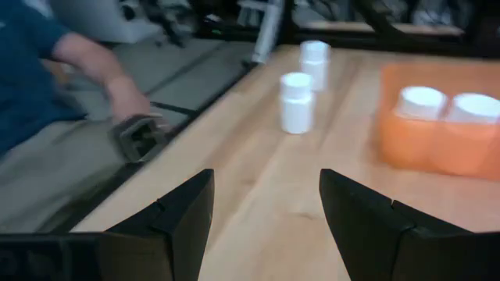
Input: Suppose the picture is rotated 360 degrees. Which side of the gripper would the bottle at 295,94 then be on, left or right?
a. right b. left
Output: a
Input: If you subtract the horizontal image position of the white cap at 423,101 from that of the bottle at 295,94, measured from the left edge, is the result positive?
a. no b. yes
Output: a
Input: Swinging the camera left or right: which one points it more at the white cap at 423,101?
a. right b. left
Output: a
